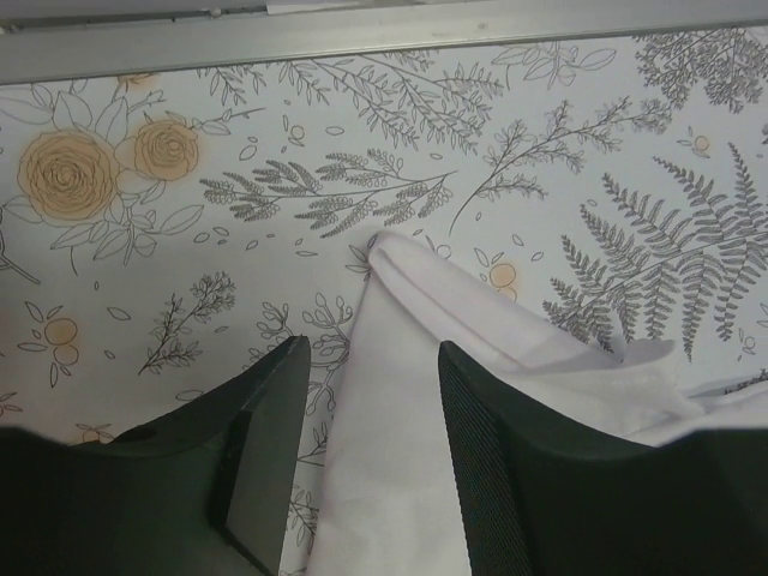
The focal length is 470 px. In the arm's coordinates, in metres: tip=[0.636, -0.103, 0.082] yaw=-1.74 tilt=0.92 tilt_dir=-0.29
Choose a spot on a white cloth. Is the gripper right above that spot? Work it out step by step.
White cloth: pixel (390, 515)
Spot straight below the gripper: (349, 337)
Gap right in the picture ≈ 0.019 m
Gap up in the picture ≈ -0.081 m
Picture right, in the arm's axes = (cos(yaw), sin(yaw)) = (cos(-1.74), sin(-1.74)) = (-0.168, -0.986)
Picture up, in the arm's axes = (-sin(yaw), cos(yaw)) = (0.986, -0.168)
Move = gap right × picture right + gap up × picture up = 0.019 × (-0.168, -0.986) + (-0.081) × (0.986, -0.168) = (-0.083, -0.005) m
Target = tip + move = (0.636, -0.103) + (-0.083, -0.005) = (0.553, -0.108) m
Distance to move = √((-0.083)² + (-0.005)²) = 0.083 m
Lined up (within 0.02 m)? 0.083 ≥ 0.02, so no
